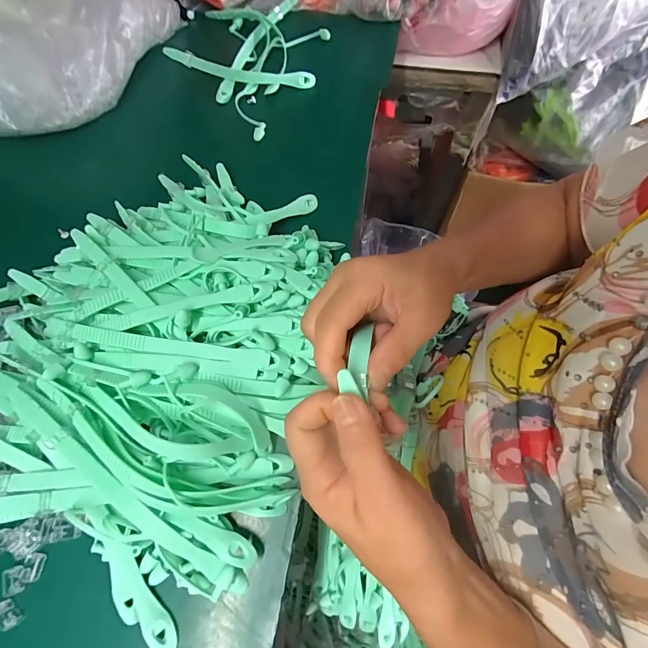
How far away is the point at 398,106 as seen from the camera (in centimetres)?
66.2

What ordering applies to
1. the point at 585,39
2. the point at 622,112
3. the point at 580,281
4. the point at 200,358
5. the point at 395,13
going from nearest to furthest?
the point at 580,281 → the point at 200,358 → the point at 395,13 → the point at 585,39 → the point at 622,112

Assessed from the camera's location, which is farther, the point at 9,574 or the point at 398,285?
the point at 9,574

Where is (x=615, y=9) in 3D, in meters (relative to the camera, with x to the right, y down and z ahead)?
(0.430, -0.464, 0.539)

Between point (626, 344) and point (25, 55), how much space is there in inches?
22.56

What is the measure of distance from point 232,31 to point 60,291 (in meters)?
0.436

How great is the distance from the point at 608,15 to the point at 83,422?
0.851 meters

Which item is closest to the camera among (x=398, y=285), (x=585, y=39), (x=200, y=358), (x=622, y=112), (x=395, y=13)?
(x=398, y=285)

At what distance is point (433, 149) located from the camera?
132.3cm

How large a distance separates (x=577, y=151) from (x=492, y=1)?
1.075 feet

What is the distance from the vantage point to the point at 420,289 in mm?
217

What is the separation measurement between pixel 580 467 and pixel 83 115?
57.9 centimetres

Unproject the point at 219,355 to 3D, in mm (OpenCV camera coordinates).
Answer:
(-79, 24, 276)

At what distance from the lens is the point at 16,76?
1.220 ft

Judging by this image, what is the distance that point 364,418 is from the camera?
180 mm

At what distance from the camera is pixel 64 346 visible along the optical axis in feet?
0.982

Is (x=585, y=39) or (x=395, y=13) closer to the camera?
(x=395, y=13)

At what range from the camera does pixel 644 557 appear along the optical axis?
0.163m

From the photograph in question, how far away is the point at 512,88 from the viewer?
584mm

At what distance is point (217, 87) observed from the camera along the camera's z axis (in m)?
0.472

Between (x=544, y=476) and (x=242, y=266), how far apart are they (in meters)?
0.262

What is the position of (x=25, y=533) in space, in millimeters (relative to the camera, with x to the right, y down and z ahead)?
(-216, 152, 264)

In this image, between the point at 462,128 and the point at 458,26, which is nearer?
the point at 458,26
